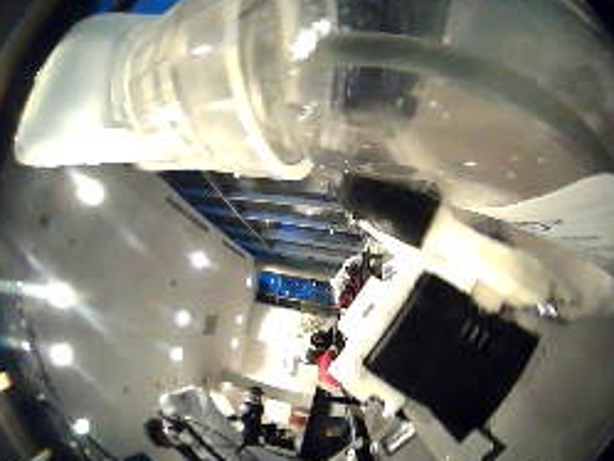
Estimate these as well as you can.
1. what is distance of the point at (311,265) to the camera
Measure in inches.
around 262.0 inches
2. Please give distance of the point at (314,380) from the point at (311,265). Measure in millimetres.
around 3965 millimetres
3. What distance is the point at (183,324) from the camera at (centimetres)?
around 375.8 centimetres
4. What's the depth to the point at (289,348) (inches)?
around 228.4 inches
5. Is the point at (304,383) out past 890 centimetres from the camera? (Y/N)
N
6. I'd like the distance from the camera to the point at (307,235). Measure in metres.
around 5.408 metres
